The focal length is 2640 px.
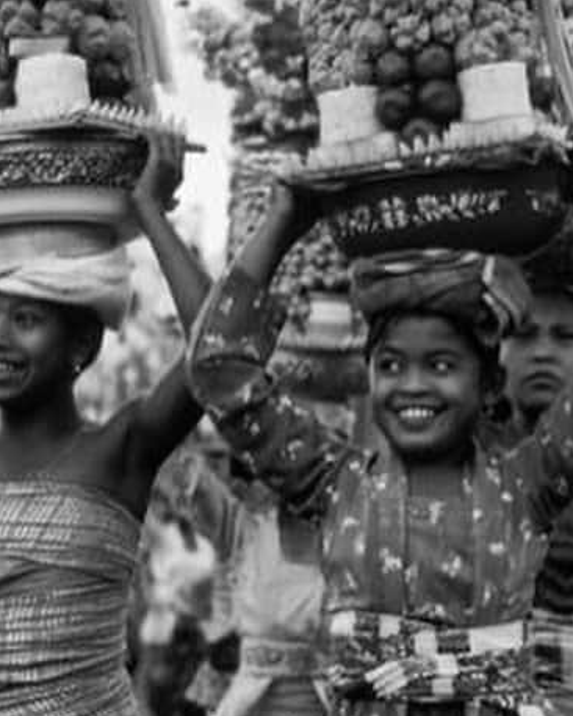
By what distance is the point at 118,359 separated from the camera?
1938 cm

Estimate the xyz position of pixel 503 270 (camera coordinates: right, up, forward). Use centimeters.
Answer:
(43, 17, 526)

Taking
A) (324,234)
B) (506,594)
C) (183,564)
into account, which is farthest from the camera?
(183,564)

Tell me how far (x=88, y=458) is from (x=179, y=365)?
281mm

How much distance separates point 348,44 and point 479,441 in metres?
0.84

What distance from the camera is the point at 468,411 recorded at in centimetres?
519

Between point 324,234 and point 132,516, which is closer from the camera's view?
point 132,516

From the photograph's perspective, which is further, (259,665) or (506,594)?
(259,665)

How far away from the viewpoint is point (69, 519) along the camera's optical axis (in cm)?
540

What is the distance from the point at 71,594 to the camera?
5.37 meters

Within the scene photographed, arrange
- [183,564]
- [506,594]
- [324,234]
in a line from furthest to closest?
[183,564], [324,234], [506,594]

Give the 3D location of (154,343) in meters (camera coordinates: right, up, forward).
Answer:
(-0.96, 0.10, 19.17)

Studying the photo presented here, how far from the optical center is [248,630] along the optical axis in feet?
25.6

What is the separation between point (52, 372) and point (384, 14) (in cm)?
101

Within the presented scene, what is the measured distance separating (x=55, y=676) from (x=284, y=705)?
7.89 feet

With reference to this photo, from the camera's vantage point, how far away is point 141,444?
5.54 m

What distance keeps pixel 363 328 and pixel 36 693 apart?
2.08m

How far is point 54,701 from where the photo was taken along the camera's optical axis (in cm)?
532

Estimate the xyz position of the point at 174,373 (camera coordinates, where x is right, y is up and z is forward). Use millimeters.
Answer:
(-236, -33, 5574)

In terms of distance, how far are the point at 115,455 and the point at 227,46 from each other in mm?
1984

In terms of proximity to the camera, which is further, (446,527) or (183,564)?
(183,564)

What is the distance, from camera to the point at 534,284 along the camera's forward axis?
606cm

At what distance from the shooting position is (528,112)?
512 cm
